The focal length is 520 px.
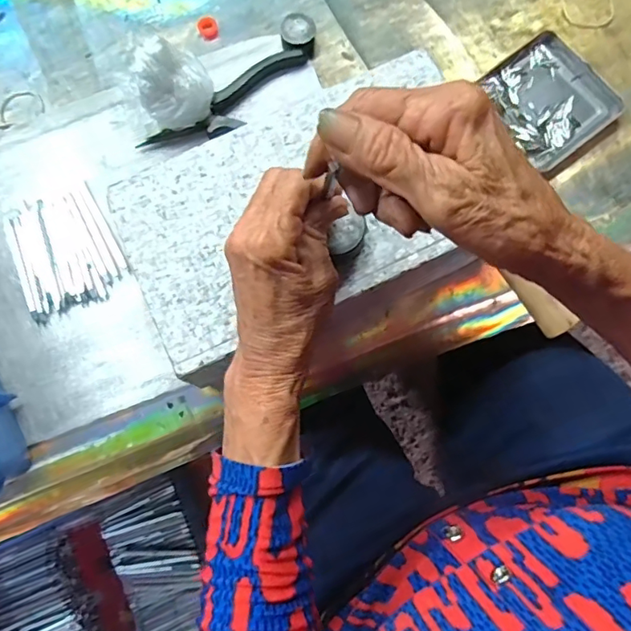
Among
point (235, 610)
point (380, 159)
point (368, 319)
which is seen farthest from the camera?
point (368, 319)

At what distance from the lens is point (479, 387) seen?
0.482 meters

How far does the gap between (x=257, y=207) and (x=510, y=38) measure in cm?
32.9

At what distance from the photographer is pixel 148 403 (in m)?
0.398

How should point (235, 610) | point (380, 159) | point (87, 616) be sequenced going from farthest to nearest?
point (87, 616) → point (235, 610) → point (380, 159)

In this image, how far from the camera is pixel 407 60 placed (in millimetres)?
362

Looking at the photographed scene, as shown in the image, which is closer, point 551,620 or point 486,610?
point 551,620

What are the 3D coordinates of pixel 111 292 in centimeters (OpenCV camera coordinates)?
(-16.2, -1.8, 41.4)

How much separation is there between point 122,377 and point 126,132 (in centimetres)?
21.0

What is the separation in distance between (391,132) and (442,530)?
26.4cm

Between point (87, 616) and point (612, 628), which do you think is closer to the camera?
point (612, 628)

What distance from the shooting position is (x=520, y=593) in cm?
26.7

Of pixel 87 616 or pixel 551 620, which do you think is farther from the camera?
pixel 87 616

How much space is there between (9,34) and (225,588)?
1.657 ft

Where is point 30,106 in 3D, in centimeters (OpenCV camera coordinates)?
(-25.0, -18.3, 45.5)

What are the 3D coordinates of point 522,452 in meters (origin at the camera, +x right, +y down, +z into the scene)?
(0.179, 0.118, 0.449)

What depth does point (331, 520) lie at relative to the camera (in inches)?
15.81

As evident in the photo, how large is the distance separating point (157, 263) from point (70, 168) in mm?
169

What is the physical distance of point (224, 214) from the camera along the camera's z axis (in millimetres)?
342

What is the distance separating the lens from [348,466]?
441 millimetres

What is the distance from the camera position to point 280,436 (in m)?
0.275

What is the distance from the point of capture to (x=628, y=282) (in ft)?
0.730

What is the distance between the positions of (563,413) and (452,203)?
0.325 m
